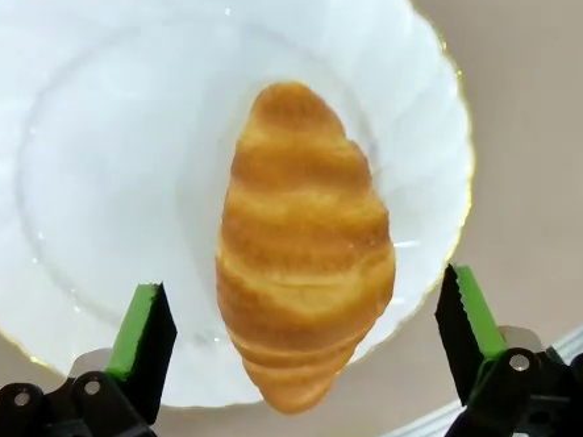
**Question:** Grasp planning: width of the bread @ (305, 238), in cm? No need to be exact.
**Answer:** 6 cm

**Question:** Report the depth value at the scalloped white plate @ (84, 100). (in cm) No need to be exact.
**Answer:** 16 cm

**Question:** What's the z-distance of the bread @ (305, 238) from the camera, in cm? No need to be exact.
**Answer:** 15 cm

